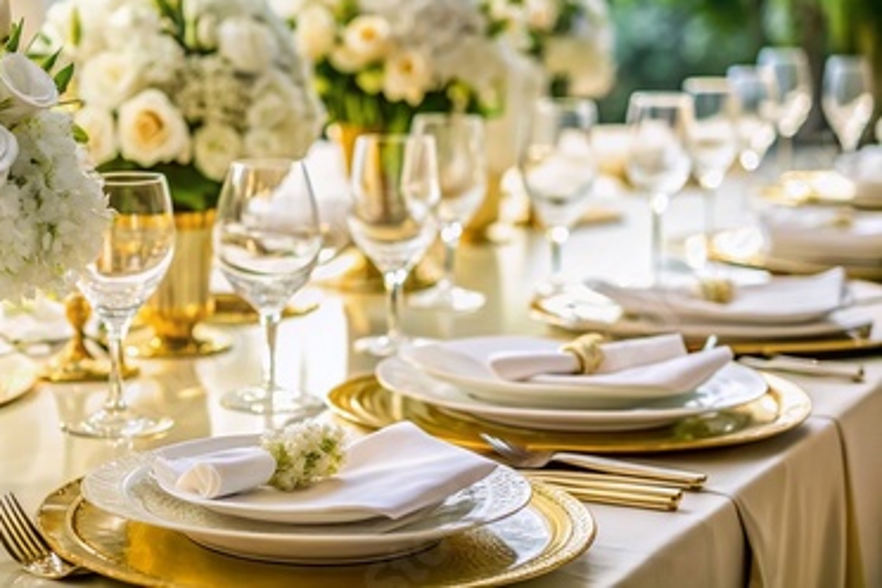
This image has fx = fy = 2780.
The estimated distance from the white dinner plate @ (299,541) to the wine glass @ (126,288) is 0.40 meters.
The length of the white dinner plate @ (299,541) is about 0.25 meters.
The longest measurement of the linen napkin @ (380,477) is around 0.20 meters.
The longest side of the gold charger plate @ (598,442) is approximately 0.33 meters.
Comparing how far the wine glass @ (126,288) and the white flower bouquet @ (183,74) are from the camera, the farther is the white flower bouquet.
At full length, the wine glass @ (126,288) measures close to 0.18 meters.
